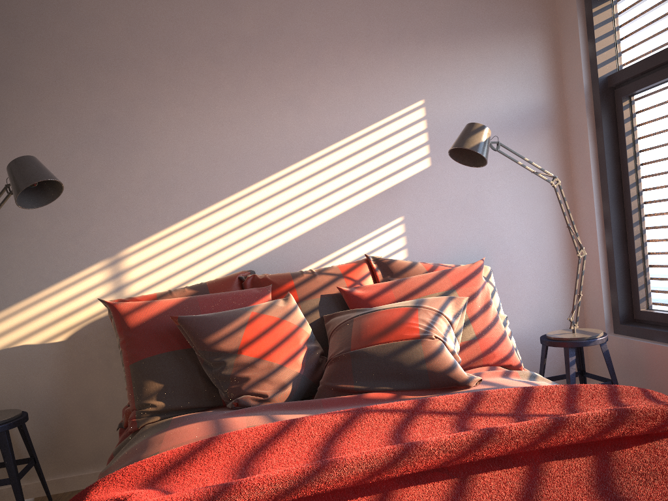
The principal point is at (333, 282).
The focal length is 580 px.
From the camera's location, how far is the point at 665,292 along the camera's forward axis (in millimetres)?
3072

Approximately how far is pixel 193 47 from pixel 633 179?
8.14ft

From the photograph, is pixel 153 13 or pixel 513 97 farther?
pixel 513 97

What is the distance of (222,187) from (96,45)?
94 cm

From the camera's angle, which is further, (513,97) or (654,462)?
(513,97)

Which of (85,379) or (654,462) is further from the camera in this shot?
(85,379)

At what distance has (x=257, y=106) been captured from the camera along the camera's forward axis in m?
3.10

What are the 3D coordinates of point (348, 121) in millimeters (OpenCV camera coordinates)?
(81, -894, 3201)

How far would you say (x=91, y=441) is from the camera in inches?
119

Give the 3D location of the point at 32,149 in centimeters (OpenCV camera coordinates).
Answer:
(-152, -67, 291)

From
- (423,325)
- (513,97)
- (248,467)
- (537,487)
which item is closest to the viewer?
(537,487)

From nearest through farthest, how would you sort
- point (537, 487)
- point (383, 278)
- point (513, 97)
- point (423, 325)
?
point (537, 487), point (423, 325), point (383, 278), point (513, 97)

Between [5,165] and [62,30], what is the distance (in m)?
0.74

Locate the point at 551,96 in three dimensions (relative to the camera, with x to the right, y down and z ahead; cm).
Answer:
(129, -110, 342)

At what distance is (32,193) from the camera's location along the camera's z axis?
2.44 metres

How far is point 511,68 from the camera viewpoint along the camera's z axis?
3367 millimetres

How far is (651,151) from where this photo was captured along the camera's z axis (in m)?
3.05

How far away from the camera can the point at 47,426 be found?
9.74 feet

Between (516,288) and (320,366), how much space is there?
5.09 ft

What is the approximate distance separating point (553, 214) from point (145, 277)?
237 centimetres

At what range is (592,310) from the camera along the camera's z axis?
3428 millimetres

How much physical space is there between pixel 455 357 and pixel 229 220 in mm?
1461

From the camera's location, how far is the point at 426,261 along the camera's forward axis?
331cm
